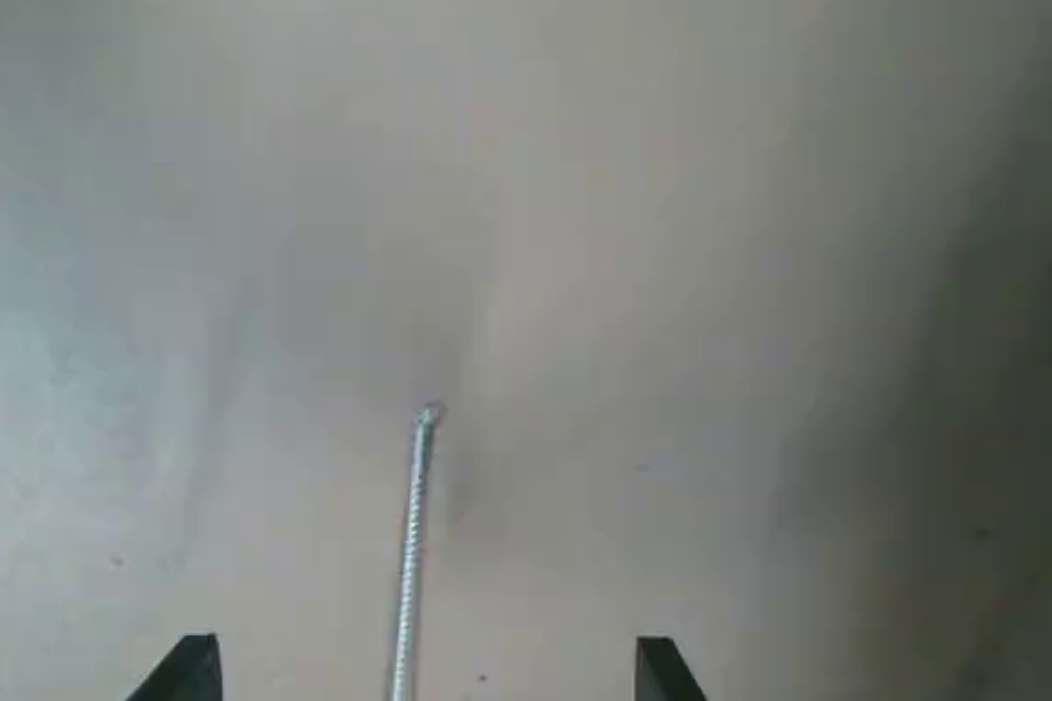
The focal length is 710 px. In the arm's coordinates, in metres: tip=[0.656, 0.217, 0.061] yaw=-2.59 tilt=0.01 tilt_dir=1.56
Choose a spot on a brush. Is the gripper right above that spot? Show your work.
Brush: pixel (410, 561)
Spot straight below the gripper: (444, 561)
Offset right in the image ≈ -0.009 m
Offset up in the image ≈ 0.000 m
Image right, in the arm's axes = (cos(yaw), sin(yaw)) = (cos(-2.59), sin(-2.59)) = (-0.852, -0.524)
Image up, in the arm's axes = (-sin(yaw), cos(yaw)) = (0.524, -0.852)
Move = offset right × image right + offset up × image up = -0.009 × (-0.852, -0.524) + 0.000 × (0.524, -0.852) = (0.008, 0.005) m
Goal = tip + move = (0.656, 0.217) + (0.008, 0.005) = (0.664, 0.222) m
Length of the move = √(0.008² + 0.005²) = 0.009 m
Lined up (within 0.02 m)? 0.009 < 0.02, so yes
